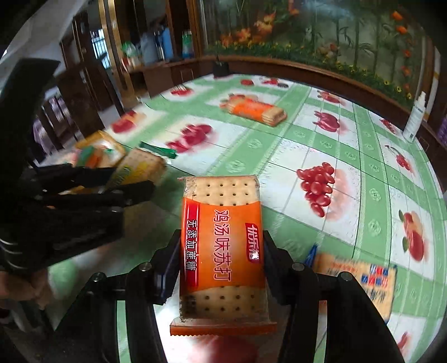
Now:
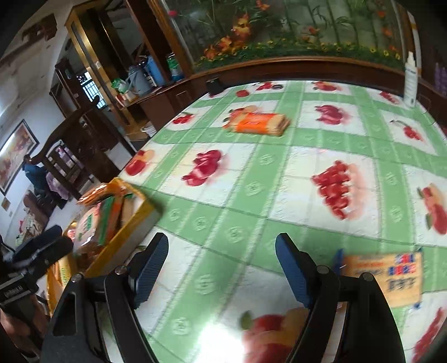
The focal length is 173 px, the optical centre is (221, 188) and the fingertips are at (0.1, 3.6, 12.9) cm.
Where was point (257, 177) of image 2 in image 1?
[242, 157]
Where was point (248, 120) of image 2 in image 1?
[245, 104]
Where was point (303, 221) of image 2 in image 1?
[279, 208]
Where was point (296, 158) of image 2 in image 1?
[285, 150]
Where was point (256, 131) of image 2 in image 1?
[250, 116]
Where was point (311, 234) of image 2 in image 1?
[286, 224]
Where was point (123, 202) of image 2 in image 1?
[101, 155]
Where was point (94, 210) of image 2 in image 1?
[71, 155]
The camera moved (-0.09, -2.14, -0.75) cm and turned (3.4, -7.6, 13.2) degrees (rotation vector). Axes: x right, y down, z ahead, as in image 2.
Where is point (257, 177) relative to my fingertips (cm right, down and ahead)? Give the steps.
In image 1: (242, 157)
Lens distortion: small
Corrected for the turn = (242, 157) rotated by (-3.4, 7.6, -13.2) degrees = (259, 160)
Shift in y = 160 - 177 = -17 px
Pixels from centre = 160 - 188 = -28 px
Depth = (focal length * move down - pixels from centre * move ahead) / shift = (173 * (-2.14) - (-28) * (-0.75)) / (-17) = (-370.22 - 21) / (-17) = -391.22 / (-17) = 23.0 cm
Right of the camera = (x - centre x) * depth / focal length = (257 - 221) * 23.0 / 173 = 4.8 cm
Down from the camera = (y - centre y) * depth / focal length = (177 - 188) * 23.0 / 173 = -1.5 cm
From the fingertips = (right, down, depth) - fingertips = (4.8, -1.5, 23.0) - (0.1, 3.6, 12.9) = (4.7, -5.1, 10.1) cm
If I closed now, would that point be between the fingertips? no
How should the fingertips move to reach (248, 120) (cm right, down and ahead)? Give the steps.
In image 1: (245, 104)
Lens distortion: too large to triangulate
Estimated depth ≈ 30.5 cm
Right of the camera ≈ 5.1 cm
Down from the camera ≈ -13.0 cm
From the fingertips = (right, down, depth) - fingertips = (5.1, -13.0, 30.5) - (0.1, 3.6, 12.9) = (5.0, -16.6, 17.6) cm
If I closed now, would that point be between the fingertips? no
